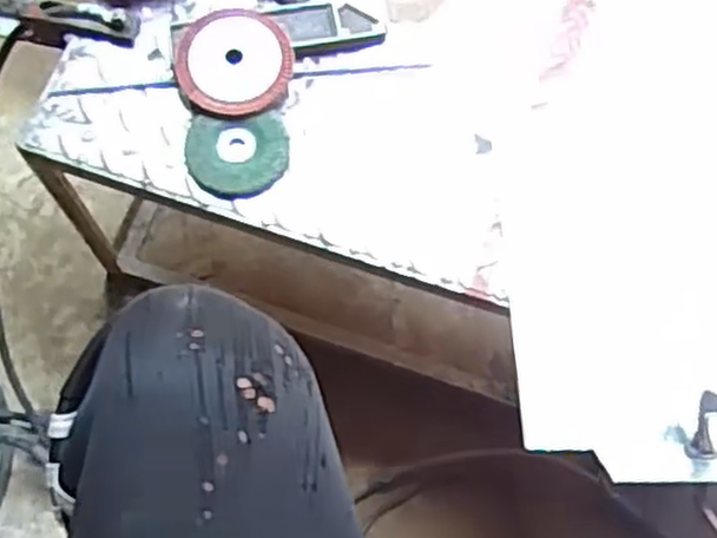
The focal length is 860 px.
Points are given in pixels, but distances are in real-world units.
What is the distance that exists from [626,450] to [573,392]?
5.6 centimetres

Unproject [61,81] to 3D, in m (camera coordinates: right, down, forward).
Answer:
(-0.254, -0.160, 0.738)

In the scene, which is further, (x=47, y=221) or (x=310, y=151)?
(x=47, y=221)

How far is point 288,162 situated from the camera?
70.2 cm

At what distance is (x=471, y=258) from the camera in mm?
676

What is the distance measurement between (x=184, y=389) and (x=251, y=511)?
0.180ft

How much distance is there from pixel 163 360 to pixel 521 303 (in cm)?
38.3

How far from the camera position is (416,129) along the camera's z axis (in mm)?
722

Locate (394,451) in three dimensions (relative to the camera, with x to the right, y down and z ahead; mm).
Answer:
(40, 205, 962)

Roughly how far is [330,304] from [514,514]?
12.37 inches

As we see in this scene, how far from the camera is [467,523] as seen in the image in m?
0.89

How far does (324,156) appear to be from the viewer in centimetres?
71.0

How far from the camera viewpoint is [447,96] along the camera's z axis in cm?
72.9

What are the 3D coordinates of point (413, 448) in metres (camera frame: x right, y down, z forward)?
(0.061, 0.201, 0.961)

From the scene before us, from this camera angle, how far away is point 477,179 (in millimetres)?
706

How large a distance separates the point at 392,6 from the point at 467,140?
0.452 ft

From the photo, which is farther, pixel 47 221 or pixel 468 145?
pixel 47 221

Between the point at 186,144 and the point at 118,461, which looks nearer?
the point at 118,461

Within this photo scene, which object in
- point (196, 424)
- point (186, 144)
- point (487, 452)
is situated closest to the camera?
point (196, 424)

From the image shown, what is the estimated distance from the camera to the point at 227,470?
1.098 feet

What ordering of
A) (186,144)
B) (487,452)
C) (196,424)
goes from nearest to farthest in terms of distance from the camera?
(196,424) → (186,144) → (487,452)

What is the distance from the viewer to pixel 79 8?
742mm

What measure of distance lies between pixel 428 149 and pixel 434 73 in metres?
0.07
